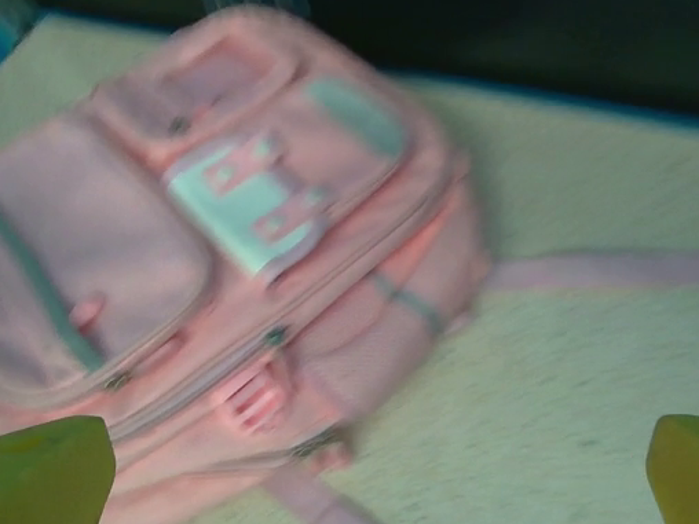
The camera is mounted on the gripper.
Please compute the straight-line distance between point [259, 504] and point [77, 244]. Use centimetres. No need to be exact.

~21 cm

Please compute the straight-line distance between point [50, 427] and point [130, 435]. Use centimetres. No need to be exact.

~24 cm

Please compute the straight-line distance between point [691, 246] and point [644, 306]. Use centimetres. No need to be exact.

~6 cm

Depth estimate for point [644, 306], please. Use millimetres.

~381 mm

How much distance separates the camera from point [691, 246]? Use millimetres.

~396 mm

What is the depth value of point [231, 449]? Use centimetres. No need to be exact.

~33 cm

